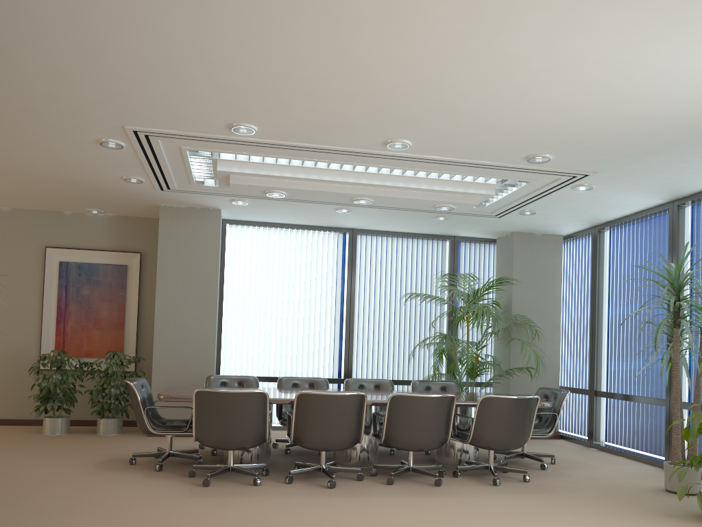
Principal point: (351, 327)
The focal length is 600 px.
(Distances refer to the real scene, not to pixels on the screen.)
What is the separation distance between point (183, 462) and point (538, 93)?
4.73 metres

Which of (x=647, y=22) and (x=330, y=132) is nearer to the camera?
(x=647, y=22)

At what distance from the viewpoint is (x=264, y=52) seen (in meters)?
3.73

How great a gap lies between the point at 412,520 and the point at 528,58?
319 cm

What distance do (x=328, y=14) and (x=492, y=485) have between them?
4233 mm

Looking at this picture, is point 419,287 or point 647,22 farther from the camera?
point 419,287

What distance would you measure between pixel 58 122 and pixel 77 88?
86 cm

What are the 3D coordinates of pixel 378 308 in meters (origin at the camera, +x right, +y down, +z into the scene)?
(0.43, -0.30, 9.30)

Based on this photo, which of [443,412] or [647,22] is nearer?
[647,22]

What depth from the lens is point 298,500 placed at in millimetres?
4870

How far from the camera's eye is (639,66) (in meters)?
3.74

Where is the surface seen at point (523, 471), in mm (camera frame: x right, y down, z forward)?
(1684, 1404, 5903)

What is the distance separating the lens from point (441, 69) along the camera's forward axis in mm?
3872

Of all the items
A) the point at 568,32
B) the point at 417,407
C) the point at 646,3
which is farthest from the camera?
the point at 417,407

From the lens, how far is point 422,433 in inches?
217

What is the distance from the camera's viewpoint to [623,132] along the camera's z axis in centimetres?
485

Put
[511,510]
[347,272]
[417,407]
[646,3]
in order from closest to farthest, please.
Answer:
[646,3]
[511,510]
[417,407]
[347,272]

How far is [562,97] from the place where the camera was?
422cm

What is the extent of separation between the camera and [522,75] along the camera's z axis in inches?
154

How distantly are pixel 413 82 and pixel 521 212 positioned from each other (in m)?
3.95

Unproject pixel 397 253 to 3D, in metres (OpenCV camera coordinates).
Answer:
(0.71, -1.15, 9.34)

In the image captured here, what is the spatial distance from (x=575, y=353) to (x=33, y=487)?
7.23 m

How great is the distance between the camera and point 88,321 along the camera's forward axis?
8.60m
